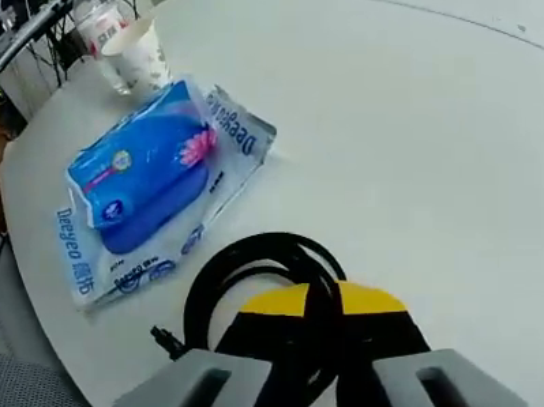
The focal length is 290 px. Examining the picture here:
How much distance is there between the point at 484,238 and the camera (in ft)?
0.49

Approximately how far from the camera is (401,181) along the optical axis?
18.4 cm

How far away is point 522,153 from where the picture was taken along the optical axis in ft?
0.54

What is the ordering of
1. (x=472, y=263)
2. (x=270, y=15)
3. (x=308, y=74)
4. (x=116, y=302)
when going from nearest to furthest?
1. (x=472, y=263)
2. (x=116, y=302)
3. (x=308, y=74)
4. (x=270, y=15)

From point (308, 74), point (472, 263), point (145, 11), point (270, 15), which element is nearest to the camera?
point (472, 263)

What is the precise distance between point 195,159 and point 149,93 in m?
0.13

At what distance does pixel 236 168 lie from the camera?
0.688 ft

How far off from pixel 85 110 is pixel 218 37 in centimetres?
22.3

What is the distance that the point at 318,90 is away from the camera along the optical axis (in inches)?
9.61

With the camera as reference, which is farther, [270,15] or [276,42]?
[270,15]

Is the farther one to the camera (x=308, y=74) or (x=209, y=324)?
(x=308, y=74)

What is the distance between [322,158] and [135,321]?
18.6 centimetres

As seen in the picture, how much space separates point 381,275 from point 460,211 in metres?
0.07

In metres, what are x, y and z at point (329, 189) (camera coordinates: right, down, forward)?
(0.039, -0.009, 0.195)

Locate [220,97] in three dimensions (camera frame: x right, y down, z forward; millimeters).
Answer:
(-48, -92, 240)

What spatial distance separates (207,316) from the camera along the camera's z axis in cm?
16.8

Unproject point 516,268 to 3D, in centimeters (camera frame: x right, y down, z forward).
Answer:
(15.1, 5.1, 13.2)

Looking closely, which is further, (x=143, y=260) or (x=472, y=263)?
(x=143, y=260)

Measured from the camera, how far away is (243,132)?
21.0 centimetres

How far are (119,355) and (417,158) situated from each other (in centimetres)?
26.7

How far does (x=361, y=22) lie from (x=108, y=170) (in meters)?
0.33

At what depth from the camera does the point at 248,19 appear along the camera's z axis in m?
0.35

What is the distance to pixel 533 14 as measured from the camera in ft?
0.79
